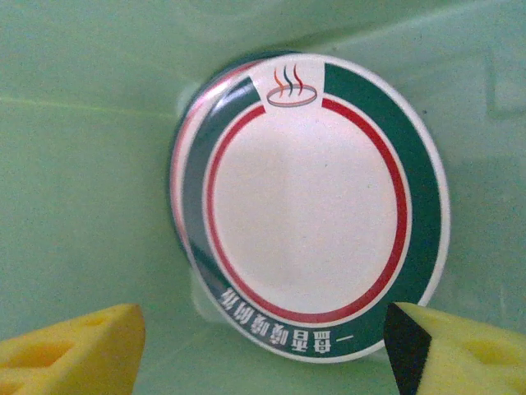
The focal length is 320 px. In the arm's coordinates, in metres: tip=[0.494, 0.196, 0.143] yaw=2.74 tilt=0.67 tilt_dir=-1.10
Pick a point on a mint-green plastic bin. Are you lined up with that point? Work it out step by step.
Mint-green plastic bin: pixel (101, 76)
Where the gripper would land if lowered vertically: (361, 251)
Gap right in the picture ≈ -0.140 m
Gap up in the picture ≈ 0.107 m
Picture right, in the arm's axes = (cos(yaw), sin(yaw)) = (cos(2.74), sin(2.74)) = (-0.920, 0.391)
Picture up, in the arm's axes = (-sin(yaw), cos(yaw)) = (-0.391, -0.920)
Move = gap right × picture right + gap up × picture up = -0.140 × (-0.920, 0.391) + 0.107 × (-0.391, -0.920) = (0.087, -0.153) m
Target = tip + move = (0.494, 0.196) + (0.087, -0.153) = (0.581, 0.043) m
Length of the move = √(0.087² + (-0.153)²) = 0.176 m
Lined up (within 0.02 m)? 0.176 ≥ 0.02, so no
